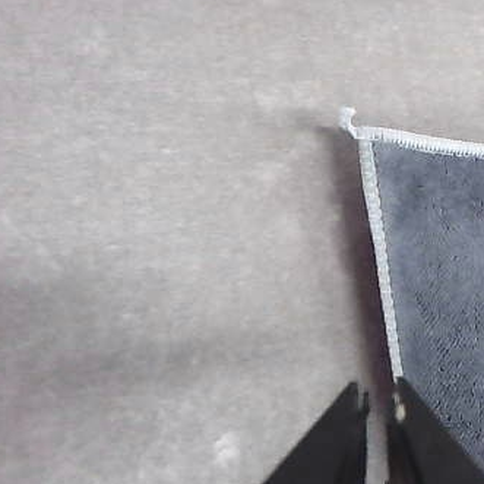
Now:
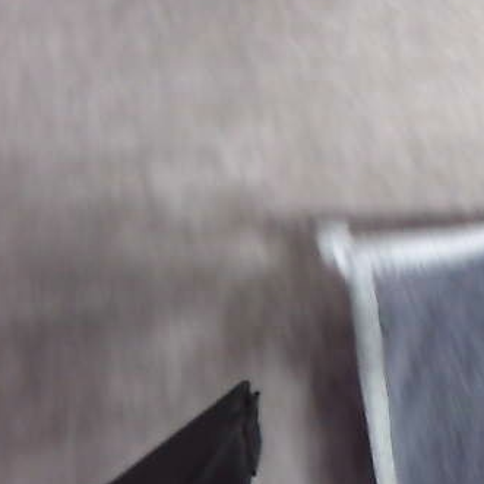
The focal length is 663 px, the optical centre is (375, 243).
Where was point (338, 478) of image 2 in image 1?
[358, 262]
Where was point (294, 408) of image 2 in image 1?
[333, 220]
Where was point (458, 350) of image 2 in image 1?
[440, 215]
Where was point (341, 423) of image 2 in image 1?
[361, 235]
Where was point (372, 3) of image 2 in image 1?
[385, 29]
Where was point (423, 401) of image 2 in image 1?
[414, 236]
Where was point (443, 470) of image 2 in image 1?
[428, 277]
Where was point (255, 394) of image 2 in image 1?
on the gripper
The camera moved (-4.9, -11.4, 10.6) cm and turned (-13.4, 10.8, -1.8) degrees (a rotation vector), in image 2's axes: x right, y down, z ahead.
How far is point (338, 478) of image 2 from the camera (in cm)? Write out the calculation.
Match in image 1: (358, 262)
Lens distortion: small
Without the rotation = (358, 262) rotated by (13.4, -10.8, 1.8) degrees = (230, 101)
Shift in y = 101 - 478 = -377 px
Pixels from centre = 101 - 243 = -142 px
Depth = (focal length * move down - pixels from centre * move ahead) / shift = (663 * (-11.4) - (-142) * 10.6) / (-377) = (-7558.2 - (-1505.2)) / (-377) = -6053 / (-377) = 16.1 cm
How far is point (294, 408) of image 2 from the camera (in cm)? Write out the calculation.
Match in image 1: (333, 220)
Lens distortion: small
Without the rotation = (333, 220) rotated by (13.4, -10.8, 1.8) degrees = (203, 53)
Shift in y = 53 - 408 = -355 px
Pixels from centre = 53 - 243 = -190 px
Depth = (focal length * move down - pixels from centre * move ahead) / shift = (663 * (-11.4) - (-190) * 10.6) / (-355) = (-7558.2 - (-2014)) / (-355) = -5544.2 / (-355) = 15.6 cm
